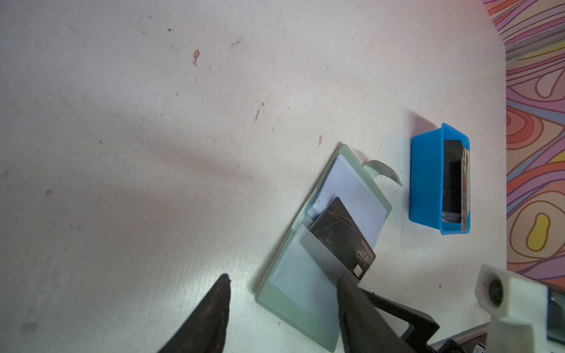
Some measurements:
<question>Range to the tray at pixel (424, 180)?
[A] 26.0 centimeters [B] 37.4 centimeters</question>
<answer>[A]</answer>
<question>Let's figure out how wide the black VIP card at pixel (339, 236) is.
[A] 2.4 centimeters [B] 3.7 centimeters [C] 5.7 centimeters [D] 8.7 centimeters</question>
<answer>[B]</answer>
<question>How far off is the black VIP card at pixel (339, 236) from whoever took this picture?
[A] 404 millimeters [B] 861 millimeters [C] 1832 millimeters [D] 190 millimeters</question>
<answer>[D]</answer>
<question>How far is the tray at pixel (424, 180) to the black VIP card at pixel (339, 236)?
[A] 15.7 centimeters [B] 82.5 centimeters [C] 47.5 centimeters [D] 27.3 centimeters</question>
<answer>[A]</answer>
